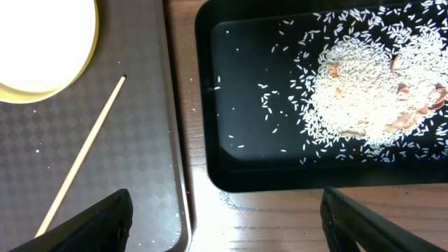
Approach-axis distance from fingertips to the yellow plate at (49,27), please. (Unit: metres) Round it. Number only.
0.21
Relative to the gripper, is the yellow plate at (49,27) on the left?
Yes
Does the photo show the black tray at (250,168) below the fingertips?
No
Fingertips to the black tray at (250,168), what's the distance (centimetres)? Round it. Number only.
17
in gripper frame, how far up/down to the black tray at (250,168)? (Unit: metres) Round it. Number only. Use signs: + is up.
-0.08
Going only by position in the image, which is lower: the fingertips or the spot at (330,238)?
The spot at (330,238)
